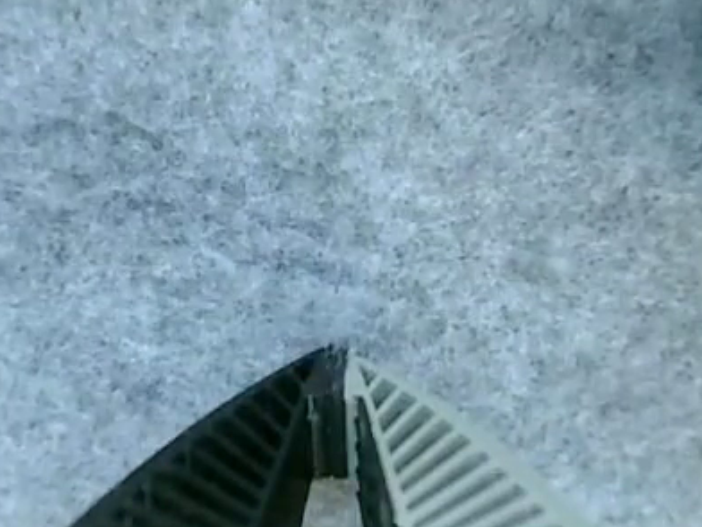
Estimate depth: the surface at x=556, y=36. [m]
0.100m
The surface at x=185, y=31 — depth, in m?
0.101m
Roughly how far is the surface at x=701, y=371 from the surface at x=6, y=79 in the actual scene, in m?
0.099m
